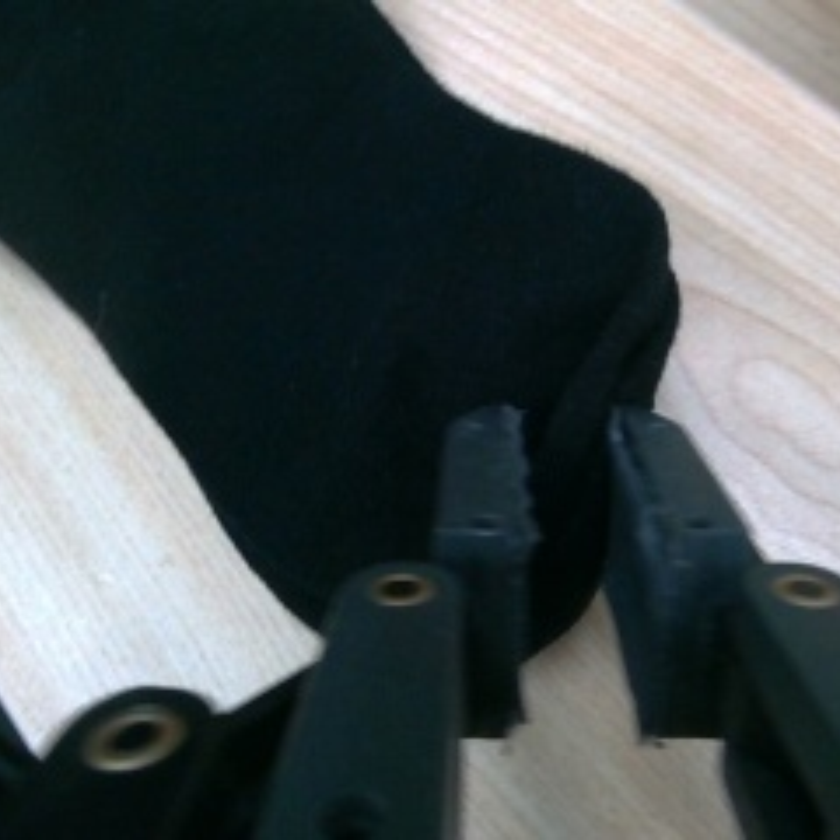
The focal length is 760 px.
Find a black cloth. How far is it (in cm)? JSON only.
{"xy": [344, 264], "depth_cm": 12.9}
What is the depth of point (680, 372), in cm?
13.1
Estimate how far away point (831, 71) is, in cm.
14.3
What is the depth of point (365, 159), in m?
0.138
